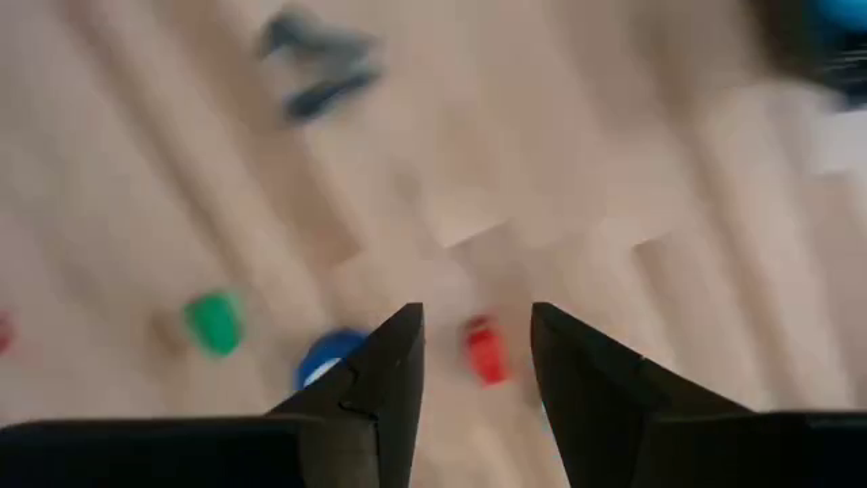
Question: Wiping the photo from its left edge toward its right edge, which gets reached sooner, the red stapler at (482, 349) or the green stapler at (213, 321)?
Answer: the green stapler

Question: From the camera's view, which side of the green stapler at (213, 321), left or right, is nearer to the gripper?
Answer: right

